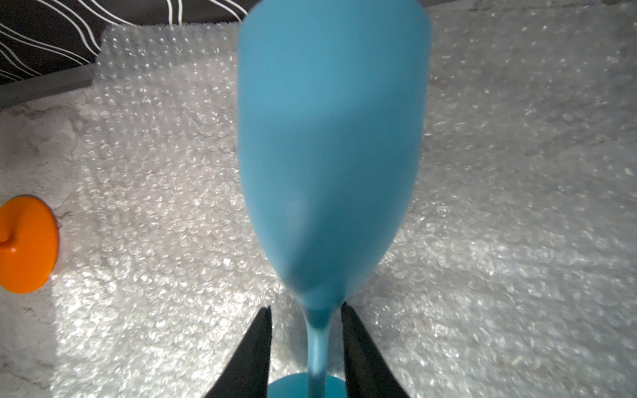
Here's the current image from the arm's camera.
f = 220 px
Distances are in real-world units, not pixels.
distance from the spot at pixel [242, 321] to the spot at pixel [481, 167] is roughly 6.8 inches
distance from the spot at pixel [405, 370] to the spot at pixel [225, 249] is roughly 5.2 inches
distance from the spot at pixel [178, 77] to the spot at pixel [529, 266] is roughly 9.8 inches
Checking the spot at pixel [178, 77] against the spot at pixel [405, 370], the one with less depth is the spot at pixel [405, 370].
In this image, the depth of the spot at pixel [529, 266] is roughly 4.8 inches.
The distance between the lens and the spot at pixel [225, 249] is 5.9 inches.
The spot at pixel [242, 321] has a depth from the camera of 5.8 inches.
